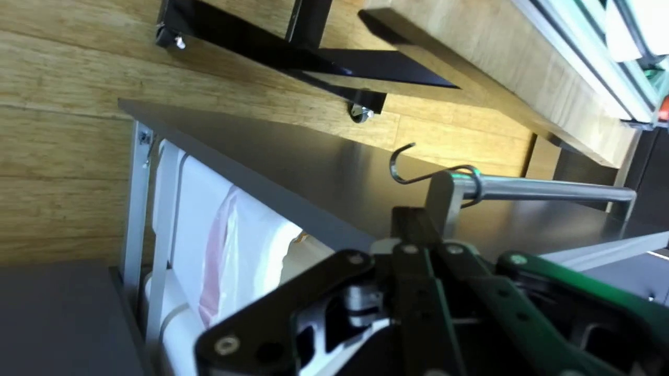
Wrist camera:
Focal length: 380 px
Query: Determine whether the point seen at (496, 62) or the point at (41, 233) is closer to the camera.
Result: the point seen at (496, 62)
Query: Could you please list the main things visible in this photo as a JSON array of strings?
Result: ["wooden floor", "dark flat panel", "metal bar", "metal hook", "thick wooden slab", "black metal frame", "white containers", "plastic bag", "black gripper"]
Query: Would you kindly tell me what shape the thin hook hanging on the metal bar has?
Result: The hook is curved like a letter S.
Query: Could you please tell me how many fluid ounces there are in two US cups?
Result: There are 16 US fluid ounces in two US cups.
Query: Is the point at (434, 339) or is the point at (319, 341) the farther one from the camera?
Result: the point at (319, 341)
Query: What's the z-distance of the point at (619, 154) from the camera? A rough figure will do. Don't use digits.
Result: sixty-two centimetres
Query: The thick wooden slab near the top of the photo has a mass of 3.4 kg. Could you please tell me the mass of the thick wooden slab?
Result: 3.4 kg
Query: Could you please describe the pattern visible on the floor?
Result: The floor has a wood-grain pattern with lines between its planks.
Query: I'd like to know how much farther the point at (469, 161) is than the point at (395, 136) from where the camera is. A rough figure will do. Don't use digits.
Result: twenty-nine centimetres
